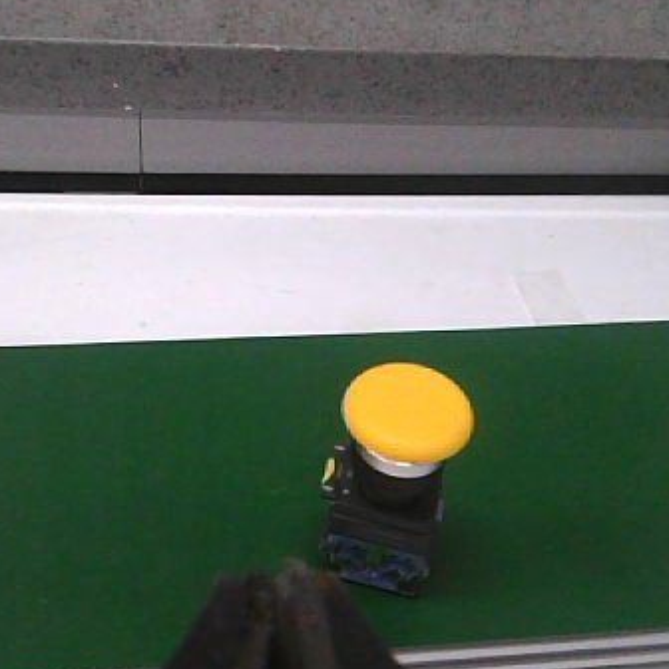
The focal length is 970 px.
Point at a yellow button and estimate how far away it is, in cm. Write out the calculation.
Pixel: (405, 409)
Endpoints: (343, 412), (470, 412)
Size in pixels = 470 − 343 = 127 px
Physical size ≈ 3.8 cm
Distance from the camera = focal length × physical size / size in pixels = 970 × 3.8 / 127 = 29.0 cm
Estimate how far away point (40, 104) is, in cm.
53.9
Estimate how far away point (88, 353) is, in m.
0.393
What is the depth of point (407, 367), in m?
0.304
